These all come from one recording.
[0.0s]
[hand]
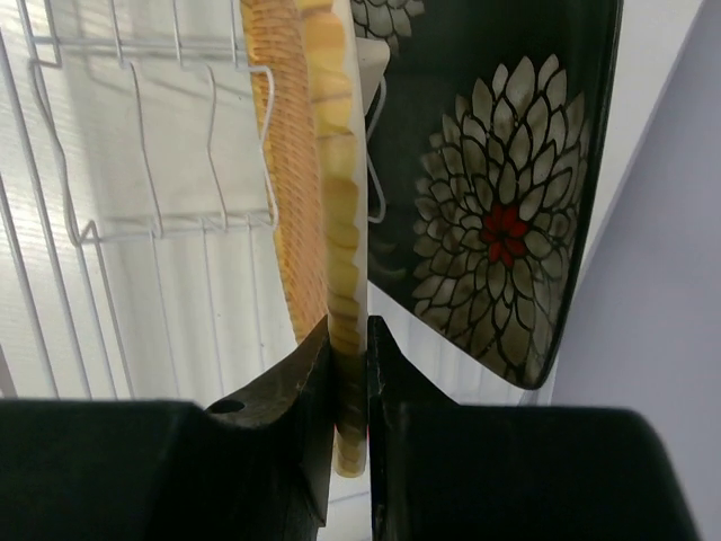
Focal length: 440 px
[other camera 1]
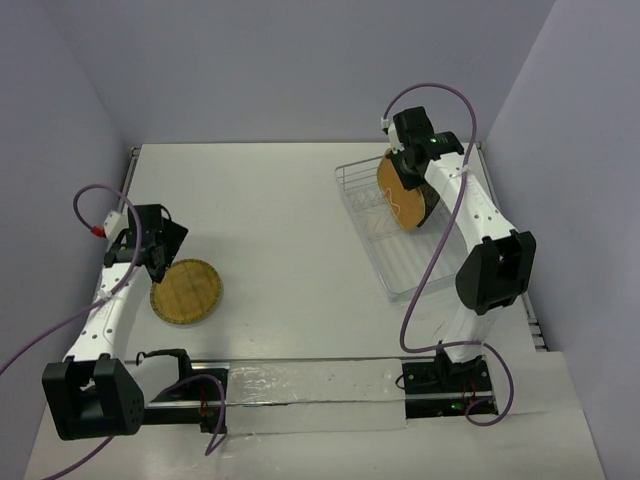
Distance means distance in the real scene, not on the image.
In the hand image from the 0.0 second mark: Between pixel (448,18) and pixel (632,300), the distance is 35.1cm.
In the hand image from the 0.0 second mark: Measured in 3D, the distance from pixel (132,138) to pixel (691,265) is 44.9cm.
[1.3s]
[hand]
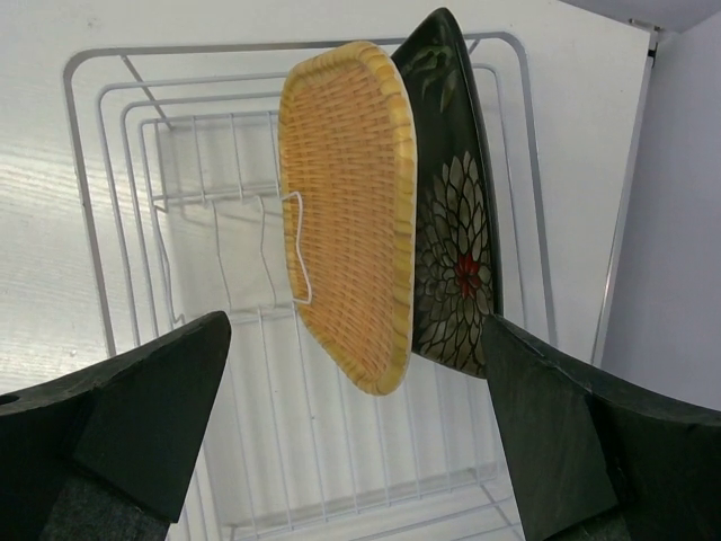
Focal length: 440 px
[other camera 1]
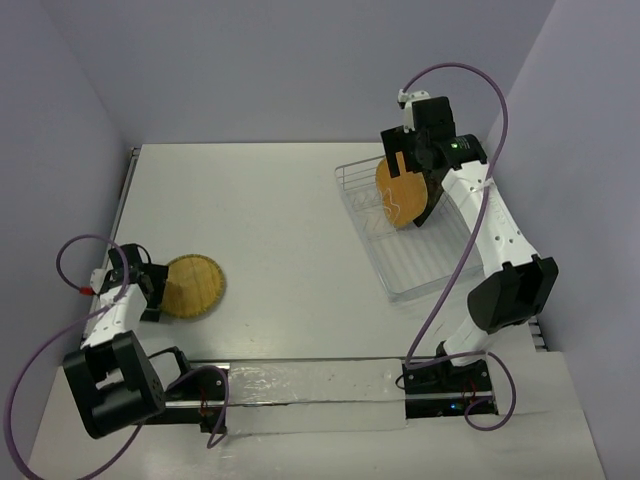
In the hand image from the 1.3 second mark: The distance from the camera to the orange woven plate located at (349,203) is 26.0cm.
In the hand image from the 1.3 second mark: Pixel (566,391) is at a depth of 8.4cm.
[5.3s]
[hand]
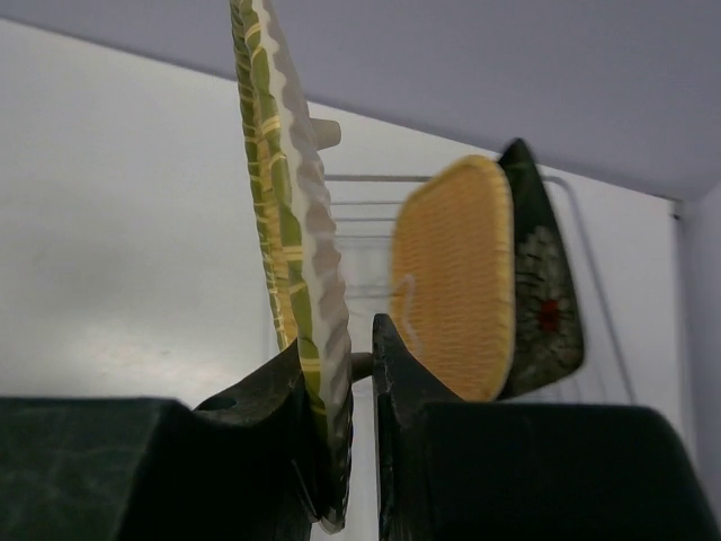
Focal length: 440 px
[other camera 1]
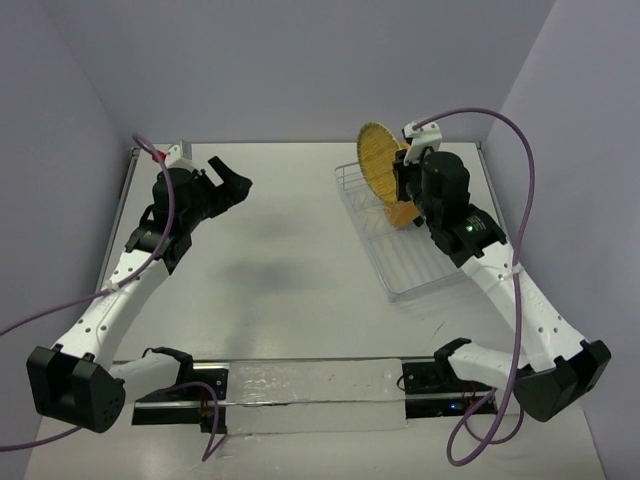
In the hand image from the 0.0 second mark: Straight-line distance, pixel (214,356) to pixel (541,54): 29.4cm.
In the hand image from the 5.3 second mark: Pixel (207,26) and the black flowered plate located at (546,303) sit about 52.4cm from each other.
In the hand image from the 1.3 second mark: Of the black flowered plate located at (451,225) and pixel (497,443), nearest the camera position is the black flowered plate located at (451,225).
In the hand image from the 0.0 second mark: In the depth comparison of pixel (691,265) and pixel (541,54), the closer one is pixel (541,54).
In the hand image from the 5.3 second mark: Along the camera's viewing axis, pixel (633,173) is 57.4cm out.
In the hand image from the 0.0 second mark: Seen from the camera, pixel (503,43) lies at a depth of 17.2cm.
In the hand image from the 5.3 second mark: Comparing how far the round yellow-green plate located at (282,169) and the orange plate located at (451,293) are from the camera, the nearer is the round yellow-green plate.
